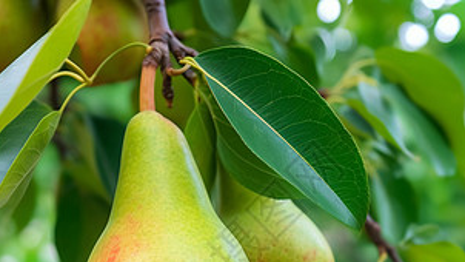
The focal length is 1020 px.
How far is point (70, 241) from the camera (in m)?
0.63
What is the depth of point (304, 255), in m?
0.46
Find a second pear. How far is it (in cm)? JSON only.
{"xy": [279, 256], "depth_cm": 45.2}
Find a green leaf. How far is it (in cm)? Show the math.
Location: (290, 128)
Endpoints: (214, 50), (365, 216)
Size in the image = √((365 - 214)² + (216 - 50)²) = 224 px
Physical size ≈ 9.2 cm
Depth = focal length × physical size / size in the image = 1020 × 9.2 / 224 = 41.9 cm
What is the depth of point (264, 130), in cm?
41.8
